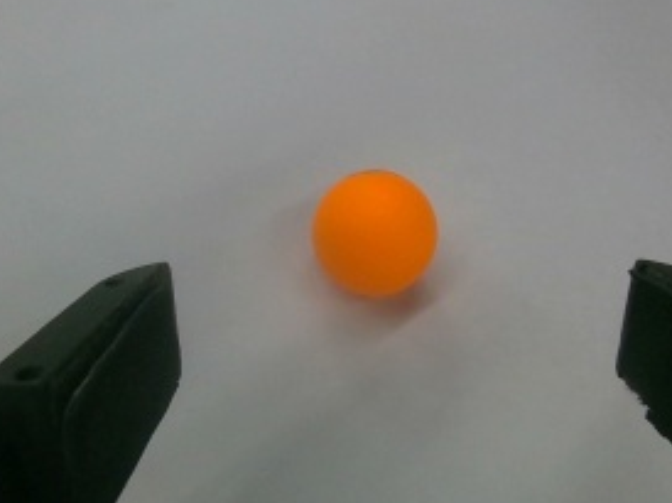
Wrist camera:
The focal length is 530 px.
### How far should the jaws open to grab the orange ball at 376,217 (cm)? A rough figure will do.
About 4 centimetres

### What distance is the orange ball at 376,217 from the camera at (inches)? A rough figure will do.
About 6 inches

